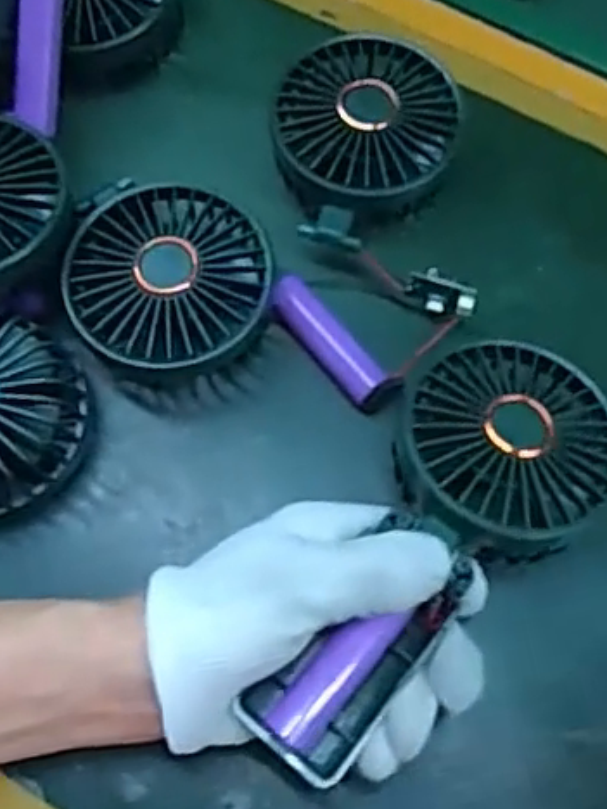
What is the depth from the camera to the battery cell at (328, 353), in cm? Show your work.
Opposite edges: (272, 288), (388, 403)
Actual size across the line of sight: about 7.2 cm
Apparent size = sqrt((388 - 272)^2 + (403 - 288)^2) = 163 px
Focal length: about 960 px
Depth = focal length * actual size / apparent size = 960 * 7.2 / 163 = 42.4 cm
